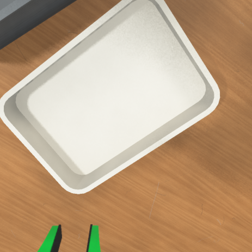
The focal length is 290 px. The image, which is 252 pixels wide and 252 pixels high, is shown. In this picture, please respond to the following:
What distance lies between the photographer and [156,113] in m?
0.229

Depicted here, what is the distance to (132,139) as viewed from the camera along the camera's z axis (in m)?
0.237

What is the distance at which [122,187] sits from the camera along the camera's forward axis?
10.07 inches

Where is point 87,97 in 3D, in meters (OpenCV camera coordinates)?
(-0.030, -0.022, 0.225)

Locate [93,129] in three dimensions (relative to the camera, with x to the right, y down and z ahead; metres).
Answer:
(-0.026, 0.003, 0.234)

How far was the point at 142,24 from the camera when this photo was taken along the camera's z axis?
20.7cm

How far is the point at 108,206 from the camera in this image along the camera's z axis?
262 millimetres

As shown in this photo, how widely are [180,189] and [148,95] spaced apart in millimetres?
91

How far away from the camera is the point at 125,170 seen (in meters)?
0.250

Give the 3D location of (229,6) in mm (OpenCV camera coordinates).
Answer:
(73, -85, 205)

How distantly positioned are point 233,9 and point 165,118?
3.62 inches

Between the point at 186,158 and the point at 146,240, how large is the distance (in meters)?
0.092

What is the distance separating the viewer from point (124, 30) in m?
0.208

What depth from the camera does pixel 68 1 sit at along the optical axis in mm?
190

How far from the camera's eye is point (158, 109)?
0.228 metres

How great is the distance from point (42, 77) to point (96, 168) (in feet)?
0.284

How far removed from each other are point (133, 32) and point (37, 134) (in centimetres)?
10.9
